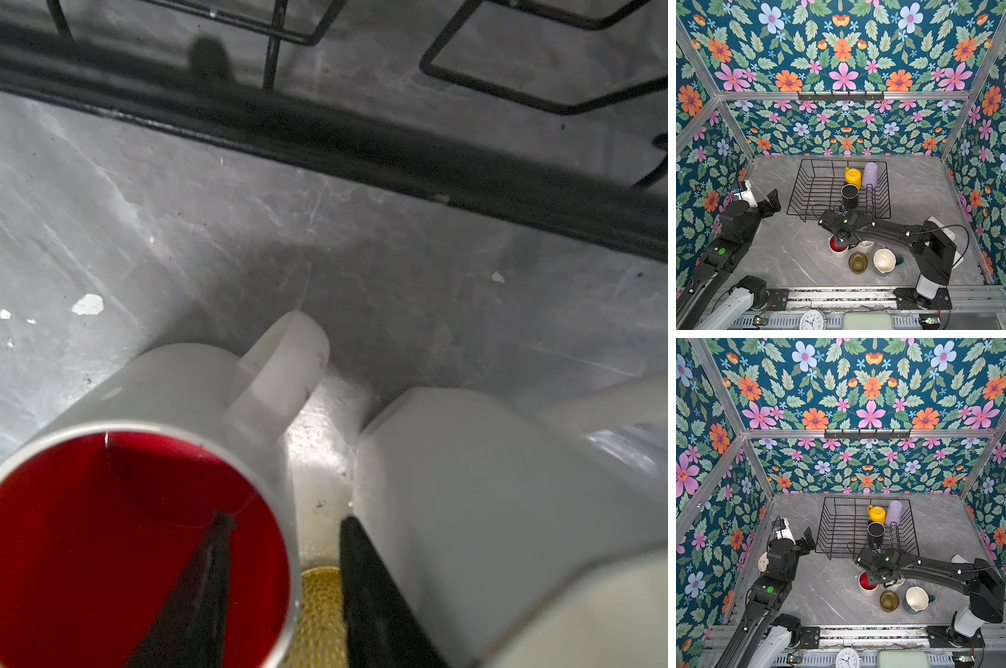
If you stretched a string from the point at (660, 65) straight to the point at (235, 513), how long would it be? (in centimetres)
I get 24.5 centimetres.

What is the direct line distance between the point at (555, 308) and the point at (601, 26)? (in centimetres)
I get 10.4 centimetres.

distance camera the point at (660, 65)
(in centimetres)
Roughly 16.6 centimetres from the viewpoint.

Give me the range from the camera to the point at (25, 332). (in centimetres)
Approximately 14.3 centimetres.

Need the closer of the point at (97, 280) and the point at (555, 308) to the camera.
That would be the point at (97, 280).

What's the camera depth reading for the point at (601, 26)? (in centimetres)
Maybe 15.7 centimetres.

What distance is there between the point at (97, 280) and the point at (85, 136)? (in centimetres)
I'd say 5.4 centimetres.

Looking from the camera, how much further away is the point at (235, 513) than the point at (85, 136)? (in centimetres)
The point at (235, 513) is farther by 2.9 centimetres.

